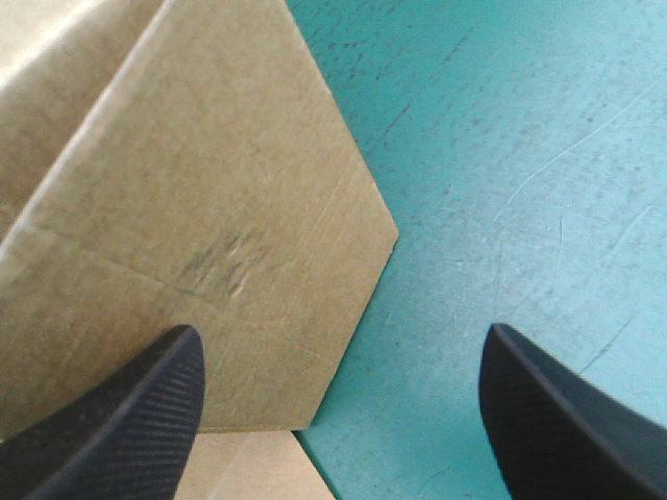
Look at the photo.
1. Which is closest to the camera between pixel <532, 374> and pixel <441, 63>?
Pixel <532, 374>.
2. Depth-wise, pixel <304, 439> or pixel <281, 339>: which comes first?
Pixel <281, 339>.
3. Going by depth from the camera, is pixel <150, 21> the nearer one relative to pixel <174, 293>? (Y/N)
Y.
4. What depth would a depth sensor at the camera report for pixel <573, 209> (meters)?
0.235 m.
